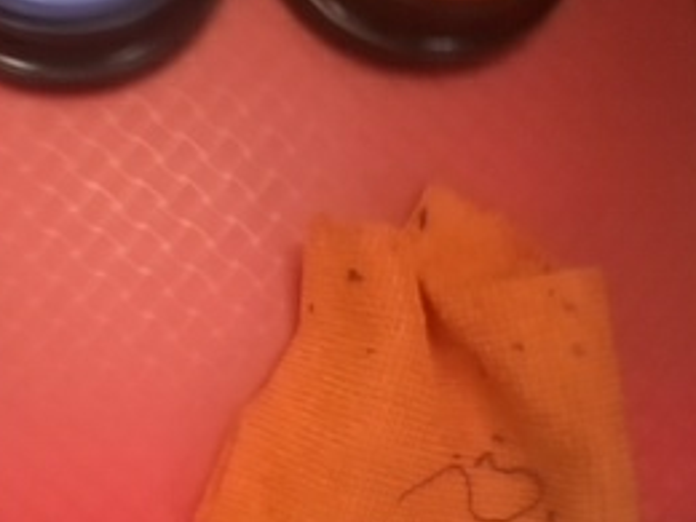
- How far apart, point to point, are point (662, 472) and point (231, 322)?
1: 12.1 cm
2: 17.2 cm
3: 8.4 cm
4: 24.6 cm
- 1: 12.1 cm
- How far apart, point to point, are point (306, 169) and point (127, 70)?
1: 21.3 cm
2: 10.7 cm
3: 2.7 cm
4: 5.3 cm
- 4: 5.3 cm
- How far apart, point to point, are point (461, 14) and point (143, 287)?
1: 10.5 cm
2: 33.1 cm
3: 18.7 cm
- 1: 10.5 cm
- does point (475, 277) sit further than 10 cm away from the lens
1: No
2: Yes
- 2: Yes
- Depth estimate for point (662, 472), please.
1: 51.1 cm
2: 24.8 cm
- 2: 24.8 cm
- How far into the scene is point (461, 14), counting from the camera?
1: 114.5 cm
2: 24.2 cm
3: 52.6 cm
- 2: 24.2 cm
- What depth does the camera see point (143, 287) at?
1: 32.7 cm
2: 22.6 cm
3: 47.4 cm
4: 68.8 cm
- 2: 22.6 cm
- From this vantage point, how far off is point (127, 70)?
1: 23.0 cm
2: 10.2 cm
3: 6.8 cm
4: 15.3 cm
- 1: 23.0 cm
